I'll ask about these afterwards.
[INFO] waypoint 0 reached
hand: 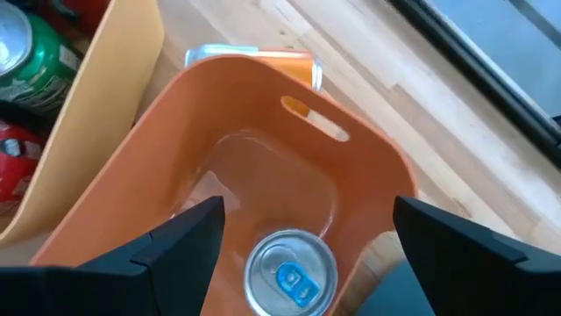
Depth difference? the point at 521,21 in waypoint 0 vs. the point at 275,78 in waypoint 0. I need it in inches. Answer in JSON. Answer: {"result_in": 46.7}
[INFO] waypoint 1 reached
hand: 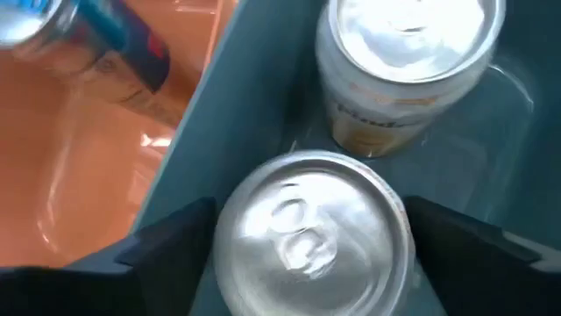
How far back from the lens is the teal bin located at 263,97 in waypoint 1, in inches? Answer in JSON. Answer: {"result_in": 6.1}
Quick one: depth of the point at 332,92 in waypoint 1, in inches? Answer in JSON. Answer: {"result_in": 4.7}
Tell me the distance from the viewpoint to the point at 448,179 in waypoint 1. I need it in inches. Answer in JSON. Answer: {"result_in": 7.9}
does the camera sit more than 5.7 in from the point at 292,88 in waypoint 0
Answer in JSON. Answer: {"result": true}
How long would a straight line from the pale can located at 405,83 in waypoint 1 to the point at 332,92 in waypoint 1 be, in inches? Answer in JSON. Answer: {"result_in": 1.3}
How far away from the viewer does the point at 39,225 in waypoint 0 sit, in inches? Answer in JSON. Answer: {"result_in": 7.3}
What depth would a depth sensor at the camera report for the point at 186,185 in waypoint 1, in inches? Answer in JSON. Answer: {"result_in": 4.6}
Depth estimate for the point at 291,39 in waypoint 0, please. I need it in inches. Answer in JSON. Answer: {"result_in": 13.0}
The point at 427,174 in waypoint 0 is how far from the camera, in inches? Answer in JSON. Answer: {"result_in": 12.5}
